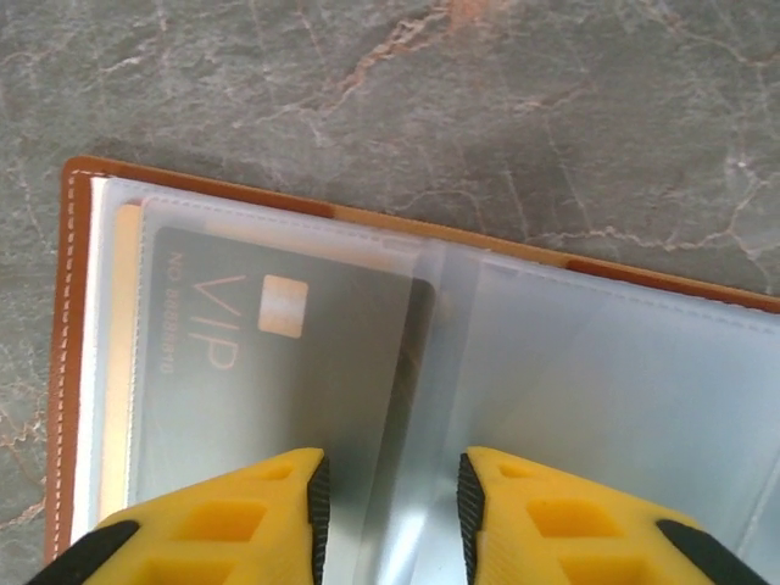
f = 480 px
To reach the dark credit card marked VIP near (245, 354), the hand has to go left.
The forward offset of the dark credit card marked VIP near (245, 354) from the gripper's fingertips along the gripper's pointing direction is 13 millimetres.
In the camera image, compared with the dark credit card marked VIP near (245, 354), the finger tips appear lower.
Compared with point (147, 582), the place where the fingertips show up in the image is higher.
